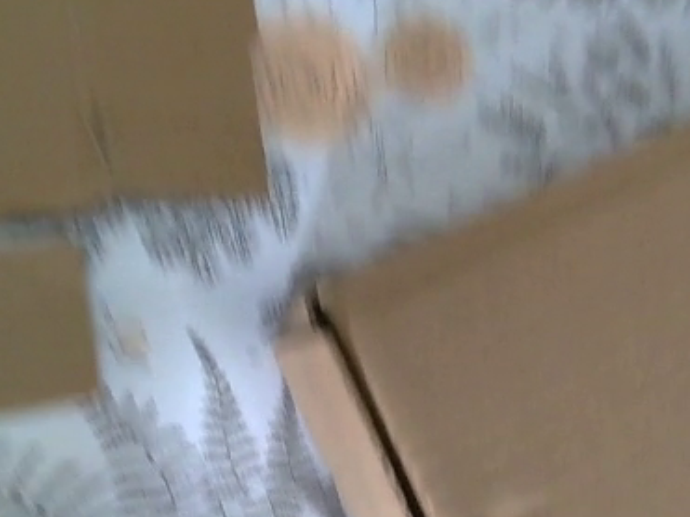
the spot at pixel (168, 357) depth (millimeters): 200
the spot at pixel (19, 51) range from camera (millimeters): 203
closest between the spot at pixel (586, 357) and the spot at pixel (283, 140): spot at pixel (586, 357)
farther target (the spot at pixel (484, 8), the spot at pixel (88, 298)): spot at pixel (484, 8)
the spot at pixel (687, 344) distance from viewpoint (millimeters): 179
